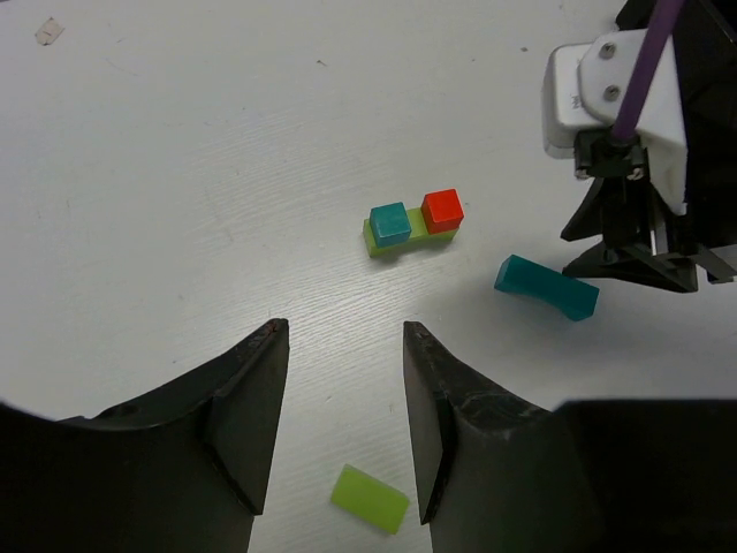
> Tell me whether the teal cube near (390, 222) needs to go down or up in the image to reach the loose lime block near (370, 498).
down
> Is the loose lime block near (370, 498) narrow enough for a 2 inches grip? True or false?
true
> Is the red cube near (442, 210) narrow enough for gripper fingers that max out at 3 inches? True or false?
true
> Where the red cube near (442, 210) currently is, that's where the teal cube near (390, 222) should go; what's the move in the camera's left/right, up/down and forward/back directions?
1.6 inches to the right, then 0.4 inches up, then 0.2 inches forward
